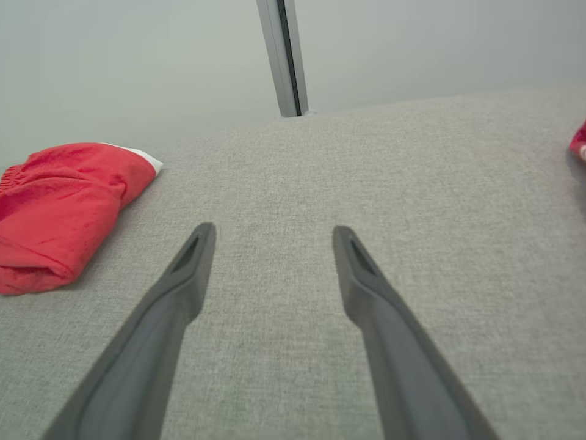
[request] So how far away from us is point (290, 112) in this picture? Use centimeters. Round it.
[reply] It's 65 cm away.
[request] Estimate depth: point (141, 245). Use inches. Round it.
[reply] I'd say 9 in.
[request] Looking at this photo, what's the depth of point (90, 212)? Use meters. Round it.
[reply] 0.21 m, roughly.
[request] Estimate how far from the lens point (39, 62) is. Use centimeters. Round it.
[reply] Looks like 61 cm.
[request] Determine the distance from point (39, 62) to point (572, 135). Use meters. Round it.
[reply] It comes to 0.91 m.
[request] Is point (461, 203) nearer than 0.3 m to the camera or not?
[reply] yes
